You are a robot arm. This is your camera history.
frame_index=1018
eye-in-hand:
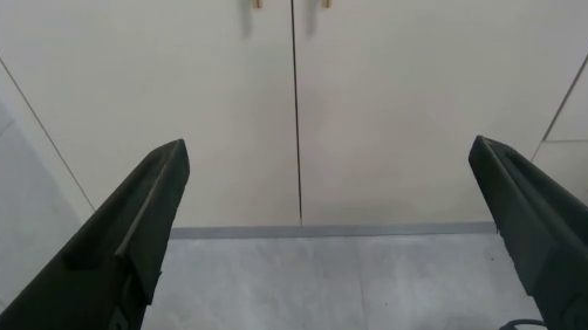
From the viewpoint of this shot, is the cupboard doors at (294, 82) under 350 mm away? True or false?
False.
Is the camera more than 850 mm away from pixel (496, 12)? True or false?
False.
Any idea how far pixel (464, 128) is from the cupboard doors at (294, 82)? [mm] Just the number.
279
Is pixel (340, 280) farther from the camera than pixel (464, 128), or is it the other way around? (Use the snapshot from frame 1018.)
pixel (340, 280)
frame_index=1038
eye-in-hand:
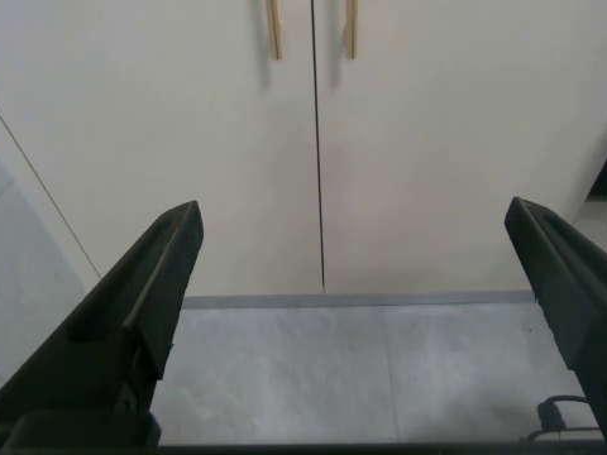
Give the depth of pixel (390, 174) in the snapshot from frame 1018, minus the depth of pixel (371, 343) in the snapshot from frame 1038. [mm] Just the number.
-131
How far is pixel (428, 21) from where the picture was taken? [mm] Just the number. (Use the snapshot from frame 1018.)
479
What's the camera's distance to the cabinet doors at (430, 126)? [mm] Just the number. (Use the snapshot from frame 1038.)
522
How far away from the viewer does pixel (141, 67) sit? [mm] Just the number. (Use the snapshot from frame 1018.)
528
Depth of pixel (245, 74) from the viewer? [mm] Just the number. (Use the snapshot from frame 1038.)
484
